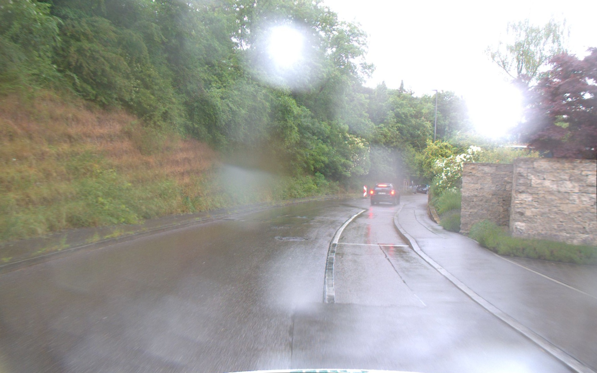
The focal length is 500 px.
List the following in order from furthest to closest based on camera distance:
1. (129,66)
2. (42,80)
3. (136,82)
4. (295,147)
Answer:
(295,147) > (136,82) > (129,66) > (42,80)

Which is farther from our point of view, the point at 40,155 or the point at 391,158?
the point at 391,158

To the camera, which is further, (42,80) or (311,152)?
(311,152)

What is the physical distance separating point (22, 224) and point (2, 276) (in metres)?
3.14

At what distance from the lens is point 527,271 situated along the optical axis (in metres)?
8.61

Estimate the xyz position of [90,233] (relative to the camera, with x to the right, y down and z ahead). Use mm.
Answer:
(-5221, 1183, 12343)

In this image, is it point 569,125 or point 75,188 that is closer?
point 569,125

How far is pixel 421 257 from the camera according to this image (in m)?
10.8

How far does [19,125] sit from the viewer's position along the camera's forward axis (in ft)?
41.5

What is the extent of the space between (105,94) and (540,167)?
46.5ft

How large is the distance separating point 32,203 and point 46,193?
1.62 ft

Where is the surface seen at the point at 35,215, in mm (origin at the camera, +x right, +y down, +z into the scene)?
(-6080, 685, 11379)

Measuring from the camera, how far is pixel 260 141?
114ft

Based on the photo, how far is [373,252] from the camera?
1146 cm

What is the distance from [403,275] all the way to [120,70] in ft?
45.2

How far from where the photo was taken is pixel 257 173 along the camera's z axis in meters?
33.8

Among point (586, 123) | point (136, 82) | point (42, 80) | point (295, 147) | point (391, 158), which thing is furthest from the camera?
point (391, 158)

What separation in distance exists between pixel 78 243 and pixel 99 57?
8251 mm

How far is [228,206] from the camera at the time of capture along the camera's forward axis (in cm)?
2540

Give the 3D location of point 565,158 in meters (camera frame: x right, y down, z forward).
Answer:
(5.58, -0.50, 10.70)

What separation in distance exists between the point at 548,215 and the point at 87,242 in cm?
992

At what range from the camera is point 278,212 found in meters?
35.1

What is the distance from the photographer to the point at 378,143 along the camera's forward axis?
2358 inches
